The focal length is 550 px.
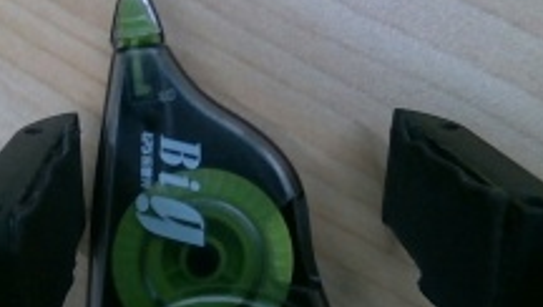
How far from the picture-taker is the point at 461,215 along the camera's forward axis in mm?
76

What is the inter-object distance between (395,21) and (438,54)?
0.036ft

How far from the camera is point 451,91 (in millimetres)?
116

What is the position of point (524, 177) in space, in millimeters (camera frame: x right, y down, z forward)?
(31, 3, 74)

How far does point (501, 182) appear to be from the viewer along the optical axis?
0.072 metres

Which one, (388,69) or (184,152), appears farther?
(388,69)

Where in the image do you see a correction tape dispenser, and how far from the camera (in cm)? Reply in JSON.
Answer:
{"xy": [199, 250], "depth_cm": 9.2}

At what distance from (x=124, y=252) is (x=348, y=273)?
47mm

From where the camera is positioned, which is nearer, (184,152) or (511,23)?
(184,152)

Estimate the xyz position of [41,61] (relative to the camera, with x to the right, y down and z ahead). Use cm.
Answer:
(-4.6, -1.8, 10.3)

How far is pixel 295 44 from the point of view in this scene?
111 mm

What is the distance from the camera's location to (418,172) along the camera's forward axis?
8.5cm

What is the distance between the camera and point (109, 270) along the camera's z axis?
0.268 ft

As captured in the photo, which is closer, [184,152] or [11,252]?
[11,252]

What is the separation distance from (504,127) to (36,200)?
0.303 ft

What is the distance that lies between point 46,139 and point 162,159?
2.2 cm

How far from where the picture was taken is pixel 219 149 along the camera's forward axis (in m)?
0.094

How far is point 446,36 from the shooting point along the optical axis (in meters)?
0.116
